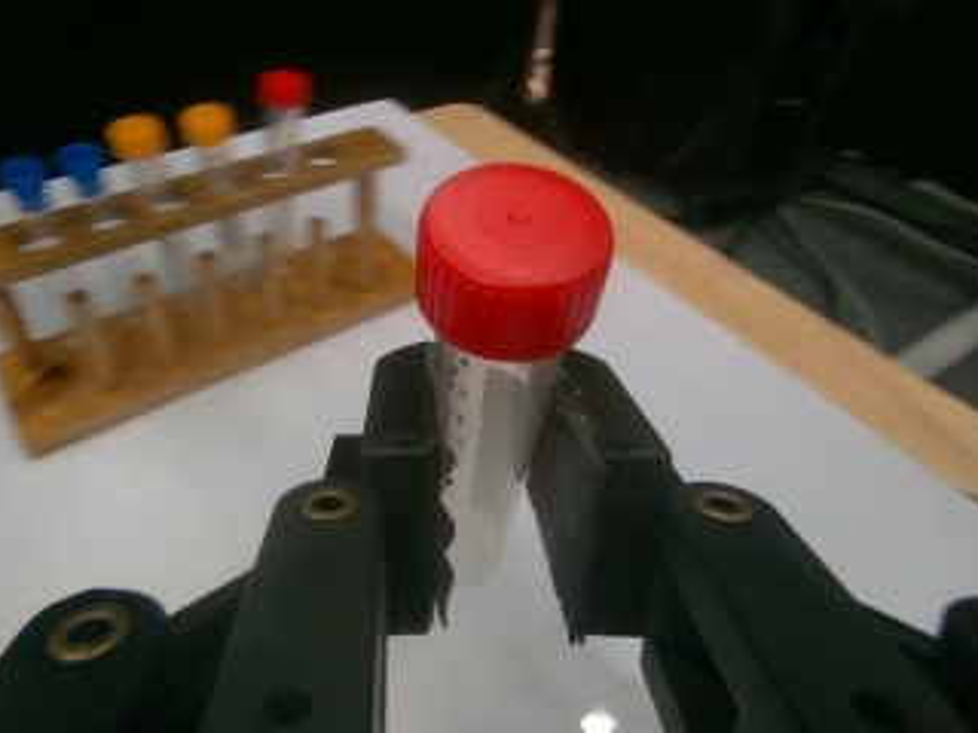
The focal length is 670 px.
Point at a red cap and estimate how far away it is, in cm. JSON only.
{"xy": [514, 227], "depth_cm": 5.7}
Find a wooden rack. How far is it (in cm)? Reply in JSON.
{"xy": [90, 374], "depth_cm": 33.8}
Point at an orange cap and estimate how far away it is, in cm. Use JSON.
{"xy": [136, 132], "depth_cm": 29.6}
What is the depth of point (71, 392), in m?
0.329
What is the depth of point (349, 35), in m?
1.316
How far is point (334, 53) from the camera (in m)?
1.308
